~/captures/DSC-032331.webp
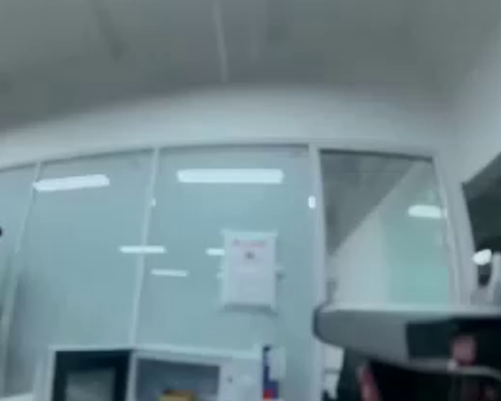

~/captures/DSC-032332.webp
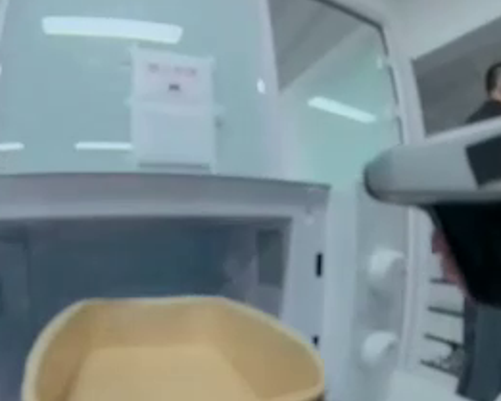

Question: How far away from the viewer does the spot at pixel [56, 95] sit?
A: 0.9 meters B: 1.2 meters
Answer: A

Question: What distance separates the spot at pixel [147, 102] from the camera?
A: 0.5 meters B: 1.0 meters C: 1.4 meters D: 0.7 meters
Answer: B

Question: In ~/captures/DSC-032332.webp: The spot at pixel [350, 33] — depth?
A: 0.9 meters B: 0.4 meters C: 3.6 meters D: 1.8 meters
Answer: D

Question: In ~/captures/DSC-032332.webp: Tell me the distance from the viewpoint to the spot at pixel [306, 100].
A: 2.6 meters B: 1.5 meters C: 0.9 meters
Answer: B

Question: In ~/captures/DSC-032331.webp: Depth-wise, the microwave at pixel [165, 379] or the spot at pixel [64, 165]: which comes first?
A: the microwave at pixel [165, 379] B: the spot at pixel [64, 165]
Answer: A

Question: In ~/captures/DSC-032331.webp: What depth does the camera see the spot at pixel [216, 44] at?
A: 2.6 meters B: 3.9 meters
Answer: A

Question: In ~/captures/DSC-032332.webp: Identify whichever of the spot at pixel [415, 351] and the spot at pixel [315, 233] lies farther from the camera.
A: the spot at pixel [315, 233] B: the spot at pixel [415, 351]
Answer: B

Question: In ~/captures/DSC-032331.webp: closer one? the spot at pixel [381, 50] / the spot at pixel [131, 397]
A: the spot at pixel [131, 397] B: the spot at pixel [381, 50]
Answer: A

